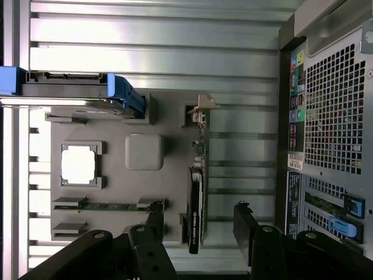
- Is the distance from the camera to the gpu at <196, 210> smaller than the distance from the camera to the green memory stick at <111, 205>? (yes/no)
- Yes.
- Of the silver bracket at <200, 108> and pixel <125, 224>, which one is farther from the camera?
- Pixel <125, 224>.
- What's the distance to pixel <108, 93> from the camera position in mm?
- 158 millimeters.
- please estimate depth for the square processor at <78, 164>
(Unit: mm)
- 301 millimeters.
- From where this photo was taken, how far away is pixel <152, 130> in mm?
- 317 millimeters.
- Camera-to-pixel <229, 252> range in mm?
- 329 millimeters.
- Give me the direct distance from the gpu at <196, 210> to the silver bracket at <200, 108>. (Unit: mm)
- 112 millimeters.
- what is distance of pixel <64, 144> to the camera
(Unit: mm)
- 303 millimeters.
